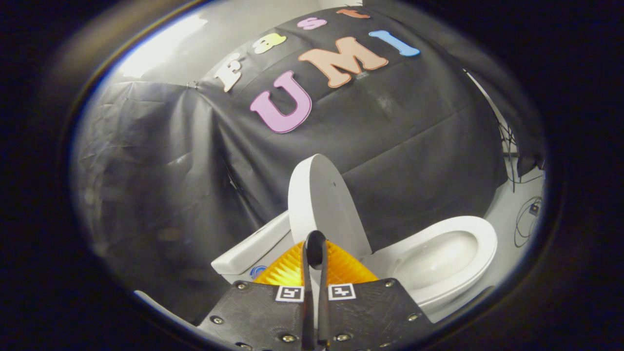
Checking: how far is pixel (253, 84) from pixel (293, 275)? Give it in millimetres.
996 millimeters.
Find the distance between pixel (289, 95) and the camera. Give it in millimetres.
675 millimeters.
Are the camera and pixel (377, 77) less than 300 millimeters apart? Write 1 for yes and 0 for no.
0
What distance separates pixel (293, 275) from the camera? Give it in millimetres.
88 millimeters.
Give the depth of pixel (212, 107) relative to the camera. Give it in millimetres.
756 millimeters.
